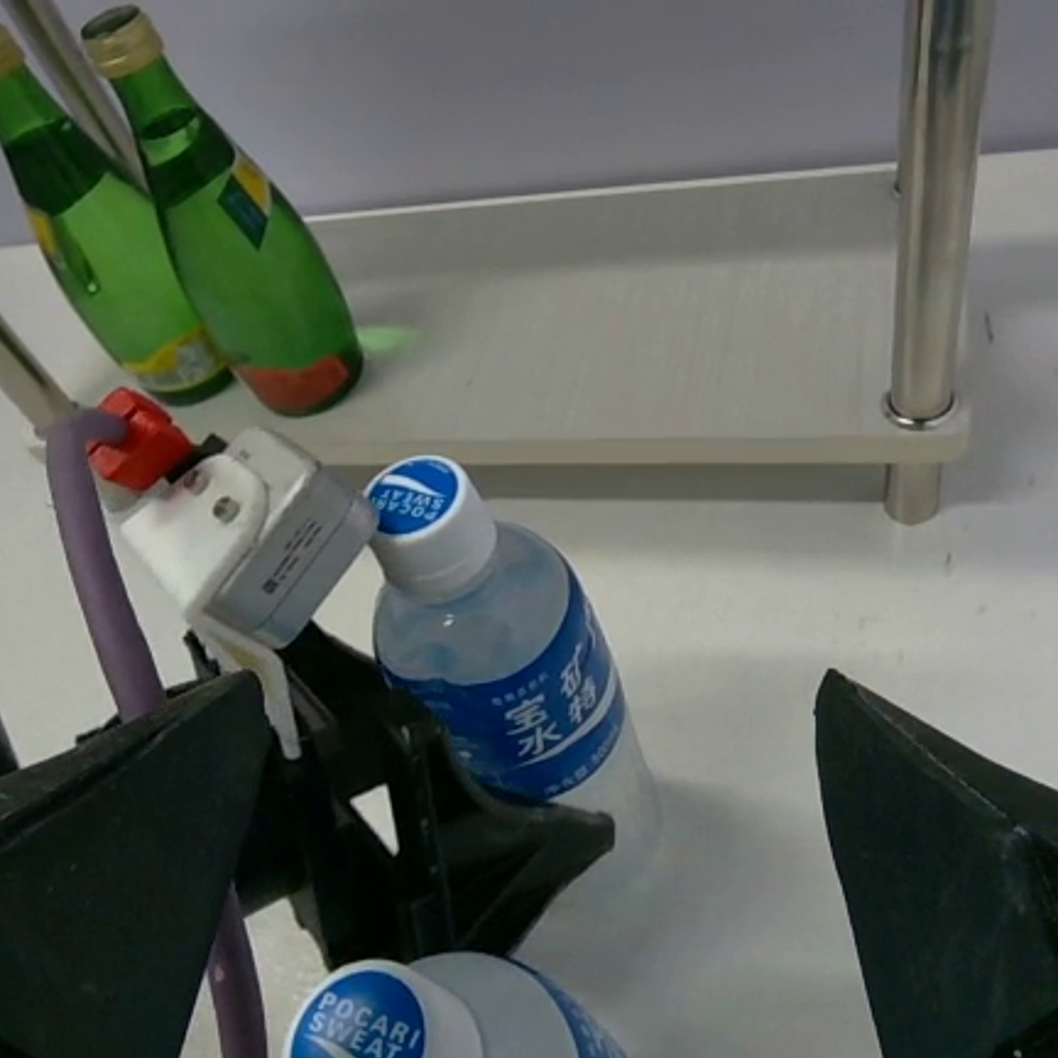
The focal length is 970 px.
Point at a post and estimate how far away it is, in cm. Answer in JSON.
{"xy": [949, 35], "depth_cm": 28.2}
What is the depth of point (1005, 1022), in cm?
8.3
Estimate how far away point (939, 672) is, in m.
0.404
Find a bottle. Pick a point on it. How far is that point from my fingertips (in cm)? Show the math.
Where the fingertips would meet: pixel (534, 703), depth ≈ 14.9 cm
Bottle: pixel (258, 275), depth ≈ 43.6 cm
Forward = object depth - fingertip depth = 43.6 - 14.9 = 28.7 cm
Right of the fingertips ≈ -13.6 cm
Down from the fingertips ≈ -15.8 cm
Distance = √(forward² + right² + down²) = √(28.7² + (-13.6)² + (-15.8)²) = 35.5 cm
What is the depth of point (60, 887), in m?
0.093
